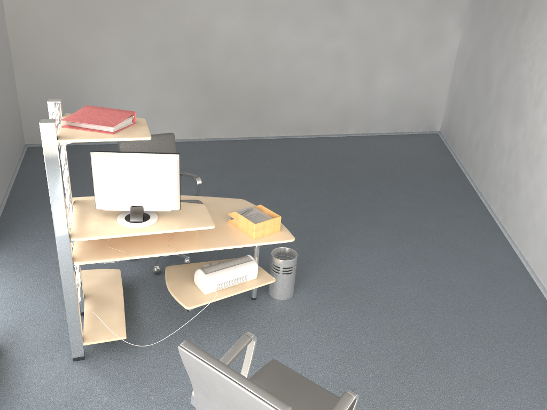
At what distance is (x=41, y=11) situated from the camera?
607 cm

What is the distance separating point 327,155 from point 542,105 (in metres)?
3.16

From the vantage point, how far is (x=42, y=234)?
14.7 ft

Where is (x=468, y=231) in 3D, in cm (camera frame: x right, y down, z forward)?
(212, 29, 514)

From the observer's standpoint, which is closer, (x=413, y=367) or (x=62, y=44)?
(x=413, y=367)

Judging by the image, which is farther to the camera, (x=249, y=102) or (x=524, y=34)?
(x=249, y=102)

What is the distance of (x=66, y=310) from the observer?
2.87 metres

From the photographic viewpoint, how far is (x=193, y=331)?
3.37 m

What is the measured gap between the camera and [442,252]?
4.69 m

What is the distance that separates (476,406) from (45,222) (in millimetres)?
4069

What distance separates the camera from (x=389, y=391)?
2.99m

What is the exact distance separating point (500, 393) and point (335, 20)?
597 centimetres

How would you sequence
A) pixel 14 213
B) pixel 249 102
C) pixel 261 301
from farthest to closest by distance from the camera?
pixel 249 102
pixel 14 213
pixel 261 301

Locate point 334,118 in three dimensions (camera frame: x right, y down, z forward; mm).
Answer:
(1042, -1479, 8073)

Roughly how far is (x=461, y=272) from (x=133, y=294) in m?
2.90

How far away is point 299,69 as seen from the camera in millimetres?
7512

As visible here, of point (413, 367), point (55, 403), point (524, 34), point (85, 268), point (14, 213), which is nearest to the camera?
point (55, 403)

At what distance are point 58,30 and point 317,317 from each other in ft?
17.0

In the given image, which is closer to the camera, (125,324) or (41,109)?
(125,324)

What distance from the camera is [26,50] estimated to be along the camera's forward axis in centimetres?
619

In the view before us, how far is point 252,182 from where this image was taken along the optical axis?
19.7 feet

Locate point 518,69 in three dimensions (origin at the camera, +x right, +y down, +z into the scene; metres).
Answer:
(2.78, -1.54, 5.38)

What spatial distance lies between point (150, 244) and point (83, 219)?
1.41 feet
